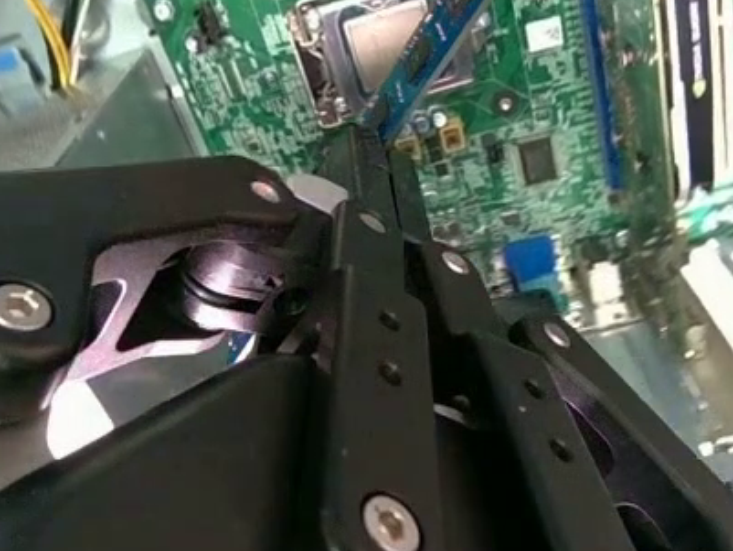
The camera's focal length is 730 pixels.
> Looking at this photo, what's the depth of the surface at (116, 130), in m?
I'd estimate 0.239 m.
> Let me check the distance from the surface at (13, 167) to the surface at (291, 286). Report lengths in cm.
Roughly 13.7 cm in a straight line.
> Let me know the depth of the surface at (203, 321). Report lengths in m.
It's about 0.113 m away.
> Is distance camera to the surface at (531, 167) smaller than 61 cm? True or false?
true
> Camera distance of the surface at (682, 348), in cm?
28.2 cm.
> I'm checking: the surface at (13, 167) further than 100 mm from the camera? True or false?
true
